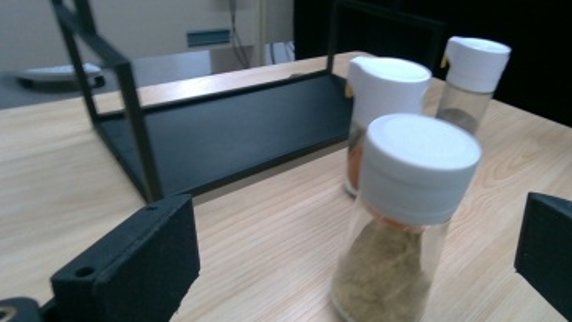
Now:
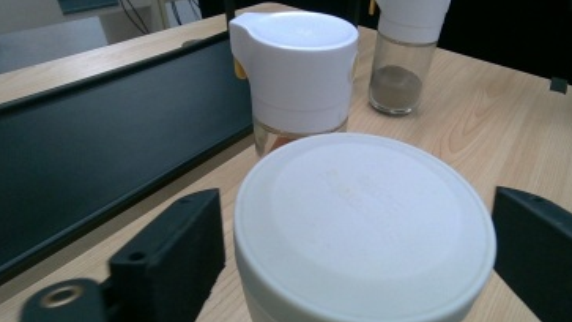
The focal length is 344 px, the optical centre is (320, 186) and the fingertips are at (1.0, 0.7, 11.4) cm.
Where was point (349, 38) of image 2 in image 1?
[424, 77]
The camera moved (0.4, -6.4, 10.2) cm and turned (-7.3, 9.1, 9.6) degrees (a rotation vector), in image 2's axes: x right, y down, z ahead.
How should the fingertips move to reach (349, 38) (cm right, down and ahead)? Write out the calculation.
Same point in image 1: (424, 77)
Lens distortion: small, but the point shifts too little to triangulate reliably
Depth ≈ 19.7 cm
Right of the camera = (x − centre x) × depth / focal length = (349 − 320) × 19.7 / 344 = 1.7 cm
Down from the camera = (y − centre y) × depth / focal length = (38 − 186) × 19.7 / 344 = -8.5 cm
Offset = (right, down, depth) − fingertips = (1.7, -8.5, 19.7) − (1.0, 0.7, 11.4) = (0.7, -9.2, 8.3) cm
Between the fingers? no
